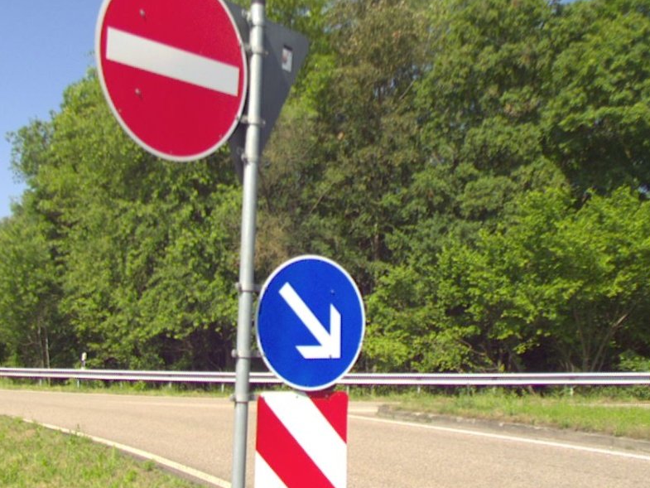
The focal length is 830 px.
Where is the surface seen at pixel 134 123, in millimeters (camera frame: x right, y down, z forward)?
(-683, -422, 2946)

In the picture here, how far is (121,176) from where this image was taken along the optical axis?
33.1 m

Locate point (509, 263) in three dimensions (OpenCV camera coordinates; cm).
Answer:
(619, 68, 2947)

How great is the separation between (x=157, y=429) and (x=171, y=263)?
58.8 ft

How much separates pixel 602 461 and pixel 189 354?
26.9 m

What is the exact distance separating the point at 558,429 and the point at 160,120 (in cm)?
1061

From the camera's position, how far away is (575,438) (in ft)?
40.0

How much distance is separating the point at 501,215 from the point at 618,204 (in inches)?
222

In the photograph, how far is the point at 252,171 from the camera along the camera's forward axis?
3376 cm

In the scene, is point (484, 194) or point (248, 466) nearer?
point (248, 466)

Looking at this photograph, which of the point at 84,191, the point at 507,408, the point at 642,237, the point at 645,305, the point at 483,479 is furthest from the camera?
the point at 84,191

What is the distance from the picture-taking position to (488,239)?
29.7 m

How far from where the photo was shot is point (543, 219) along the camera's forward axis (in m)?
27.9

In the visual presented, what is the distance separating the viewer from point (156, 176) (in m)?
32.2

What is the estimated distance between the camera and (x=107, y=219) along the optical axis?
109ft

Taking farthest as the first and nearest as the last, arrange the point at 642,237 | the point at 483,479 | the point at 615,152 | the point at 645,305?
the point at 615,152 → the point at 645,305 → the point at 642,237 → the point at 483,479

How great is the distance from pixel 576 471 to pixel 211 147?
7067mm

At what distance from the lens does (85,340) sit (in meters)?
40.2

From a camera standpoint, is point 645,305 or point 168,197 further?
point 168,197

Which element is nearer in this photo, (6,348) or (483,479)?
(483,479)

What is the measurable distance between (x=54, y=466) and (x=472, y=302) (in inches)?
974

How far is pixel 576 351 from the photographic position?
106ft

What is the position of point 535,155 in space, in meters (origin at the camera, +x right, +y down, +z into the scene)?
(7.96, -3.25, 33.89)
